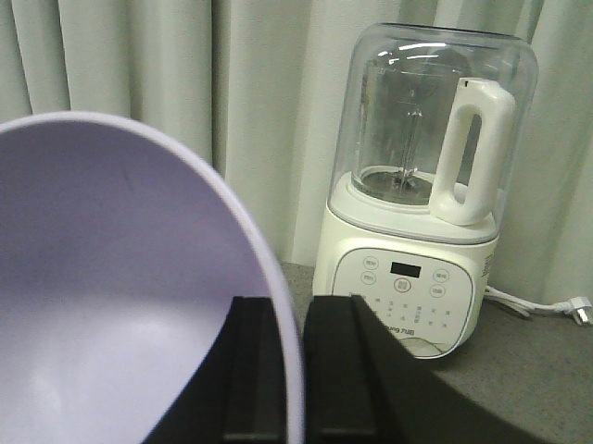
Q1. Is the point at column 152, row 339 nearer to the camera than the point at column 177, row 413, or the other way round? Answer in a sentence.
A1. The point at column 177, row 413 sits closer.

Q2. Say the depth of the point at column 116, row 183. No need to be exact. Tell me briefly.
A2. Roughly 14 centimeters.

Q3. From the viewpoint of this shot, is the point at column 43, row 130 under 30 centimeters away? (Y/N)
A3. Y

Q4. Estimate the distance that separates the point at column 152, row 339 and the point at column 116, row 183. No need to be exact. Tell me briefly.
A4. About 6 centimeters, straight-line.

